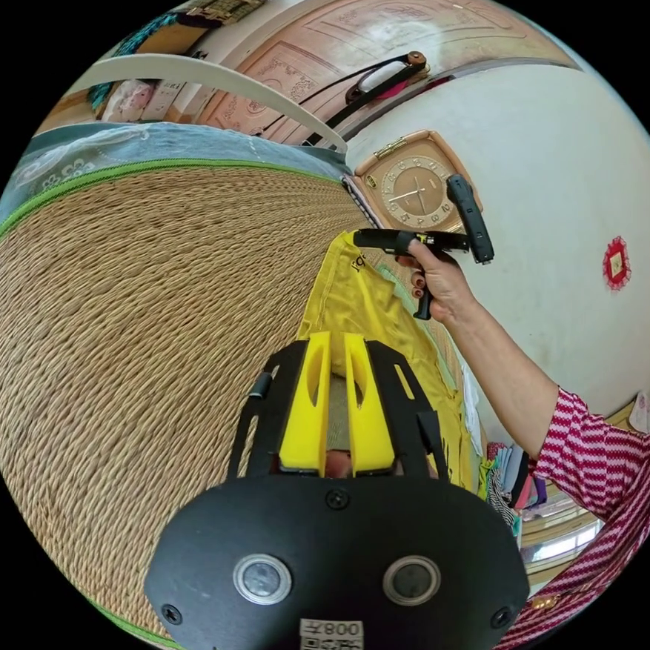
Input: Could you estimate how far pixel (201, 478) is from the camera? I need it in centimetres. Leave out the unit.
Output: 8
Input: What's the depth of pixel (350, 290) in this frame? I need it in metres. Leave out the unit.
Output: 0.28
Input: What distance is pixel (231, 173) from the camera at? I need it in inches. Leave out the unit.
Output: 7
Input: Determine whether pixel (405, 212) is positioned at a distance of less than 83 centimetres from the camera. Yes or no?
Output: Yes.
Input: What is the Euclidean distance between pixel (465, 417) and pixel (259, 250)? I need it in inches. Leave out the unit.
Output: 32
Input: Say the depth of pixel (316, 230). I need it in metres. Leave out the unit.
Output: 0.28
